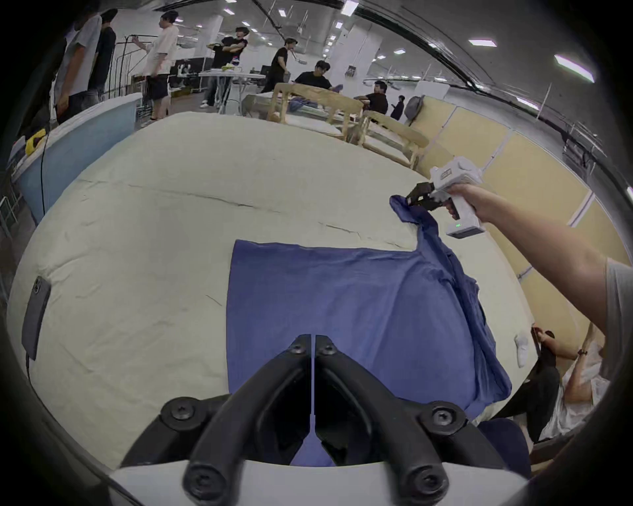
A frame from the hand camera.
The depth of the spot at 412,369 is 0.216 m.
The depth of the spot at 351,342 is 0.223 m.
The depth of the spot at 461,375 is 0.225 m.
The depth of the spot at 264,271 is 0.251 m.
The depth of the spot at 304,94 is 0.783 m.
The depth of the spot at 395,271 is 0.333 m.
